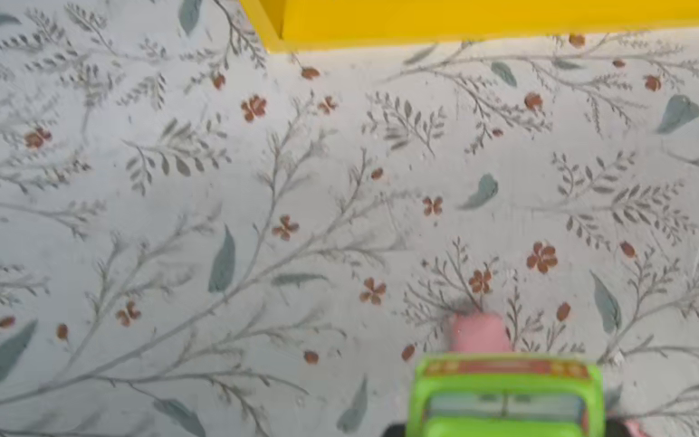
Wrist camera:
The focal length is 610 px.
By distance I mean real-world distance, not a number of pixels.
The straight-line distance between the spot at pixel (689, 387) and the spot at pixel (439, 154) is 179 mm.
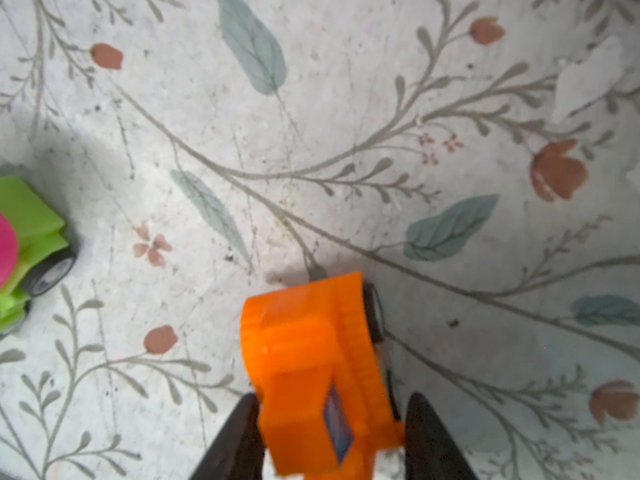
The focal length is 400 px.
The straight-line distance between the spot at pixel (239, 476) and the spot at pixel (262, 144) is 63 mm.
